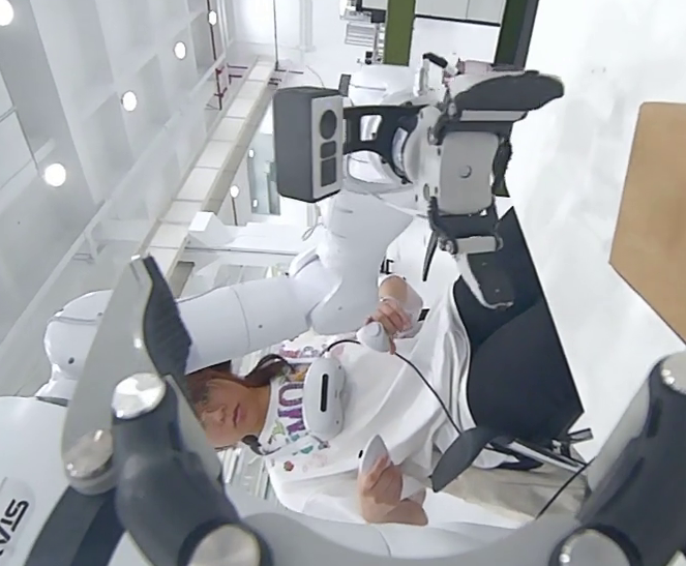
farther of the surface at (x=458, y=283) and the surface at (x=19, y=328): the surface at (x=19, y=328)
lens-to-surface at (x=346, y=276) distance: 58.2 cm
3D dist the surface at (x=440, y=324) to the surface at (x=458, y=283): 9.2 cm
